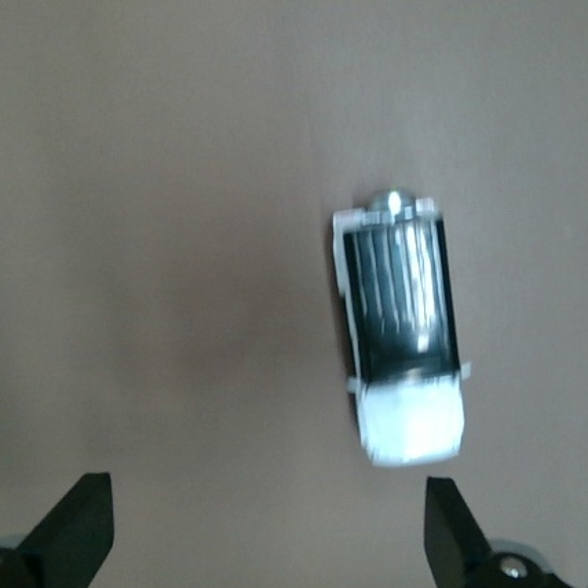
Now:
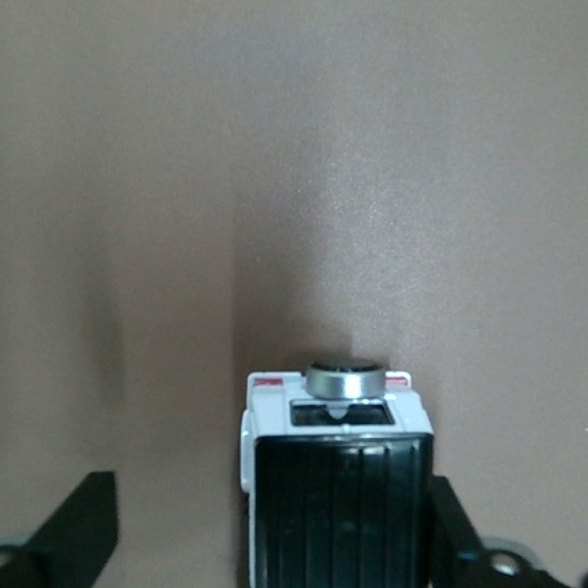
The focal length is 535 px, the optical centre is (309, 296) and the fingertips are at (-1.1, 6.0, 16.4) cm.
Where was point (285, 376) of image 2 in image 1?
[355, 210]
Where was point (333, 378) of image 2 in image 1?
[384, 204]
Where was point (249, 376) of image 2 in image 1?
[333, 216]
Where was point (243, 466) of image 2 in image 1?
[338, 271]
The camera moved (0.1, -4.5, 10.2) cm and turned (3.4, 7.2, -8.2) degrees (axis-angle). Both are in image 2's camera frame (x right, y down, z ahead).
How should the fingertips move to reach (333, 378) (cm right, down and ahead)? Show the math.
In image 1: (384, 204)
Lens distortion: small
With the camera's turn undone = (384, 204) rotated by (-3.4, -7.2, 8.2) degrees = (326, 244)
Parallax in y = 244 - 378 = -134 px
Pixels from centre = 244 - 296 = -52 px
Depth = (focal length * move down - pixels from centre * move ahead) / parallax = (535 * (-4.5) - (-52) * 10.2) / (-134) = (-2407.5 - (-530.4)) / (-134) = -1877.1 / (-134) = 14.0 cm
Right of the camera = (x - centre x) * depth / focal length = (333 - 309) * 14.0 / 535 = 0.6 cm
Down from the camera = (y - centre y) * depth / focal length = (378 - 296) * 14.0 / 535 = 2.1 cm
Offset = (right, down, depth) - fingertips = (0.6, 2.1, 14.0) - (-1.1, 6.0, 16.4) = (1.7, -3.9, -2.4) cm
Is that point where the fingertips would close? no
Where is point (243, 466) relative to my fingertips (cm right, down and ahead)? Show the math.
In image 1: (338, 271)
Lens distortion: small
With the camera's turn undone = (338, 271) rotated by (-3.4, -7.2, 8.2) degrees = (272, 302)
Parallax in y = 302 - 466 = -164 px
Pixels from centre = 302 - 296 = 6 px
Depth = (focal length * move down - pixels from centre * move ahead) / parallax = (535 * (-4.5) - 6 * 10.2) / (-164) = (-2407.5 - 61.2) / (-164) = -2468.7 / (-164) = 15.1 cm
Right of the camera = (x - centre x) * depth / focal length = (243 - 309) * 15.1 / 535 = -1.9 cm
Down from the camera = (y - centre y) * depth / focal length = (466 - 296) * 15.1 / 535 = 4.8 cm
Offset = (right, down, depth) - fingertips = (-1.9, 4.8, 15.1) - (-1.1, 6.0, 16.4) = (-0.8, -1.2, -1.3) cm
Is that point where the fingertips would close? maybe
